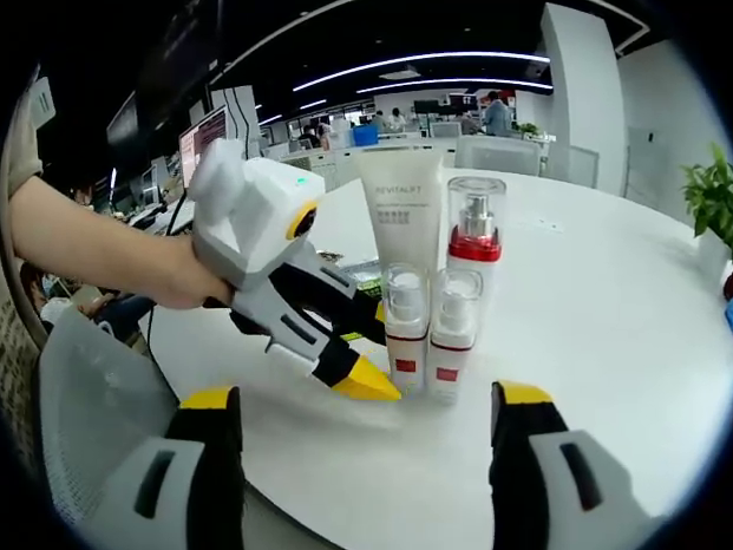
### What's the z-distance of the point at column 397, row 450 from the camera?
Around 15.7cm.

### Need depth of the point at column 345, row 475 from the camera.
That's 14.3cm.

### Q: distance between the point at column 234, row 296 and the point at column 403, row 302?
Somewhere around 10.2cm.

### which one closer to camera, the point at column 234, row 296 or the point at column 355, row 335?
The point at column 234, row 296 is nearer the lens.

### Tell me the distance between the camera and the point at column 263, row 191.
Roughly 11.4cm.

